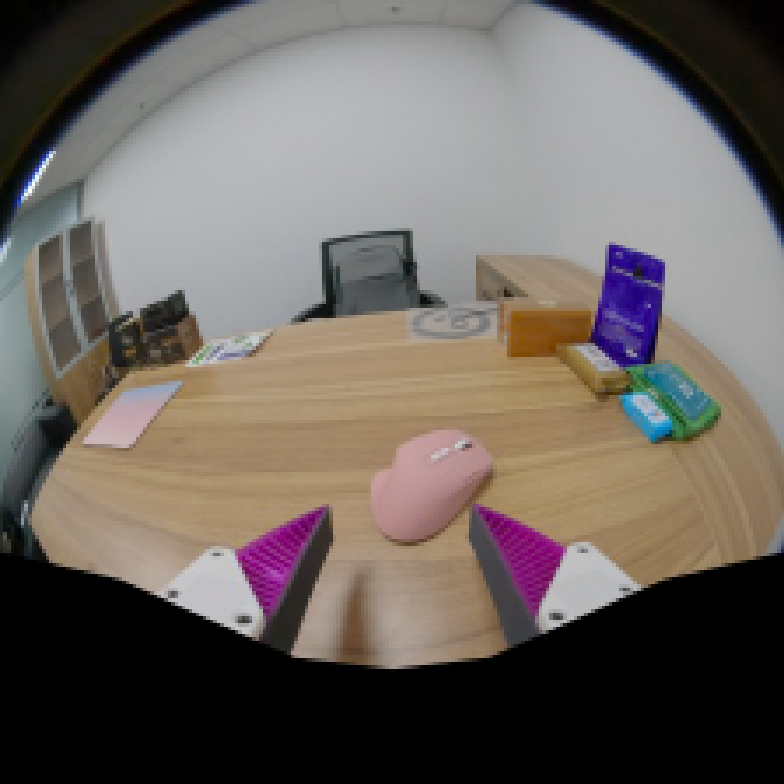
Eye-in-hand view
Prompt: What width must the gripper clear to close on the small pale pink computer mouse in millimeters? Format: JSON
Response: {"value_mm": 72}

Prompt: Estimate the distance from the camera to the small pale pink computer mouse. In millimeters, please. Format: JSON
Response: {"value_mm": 231}

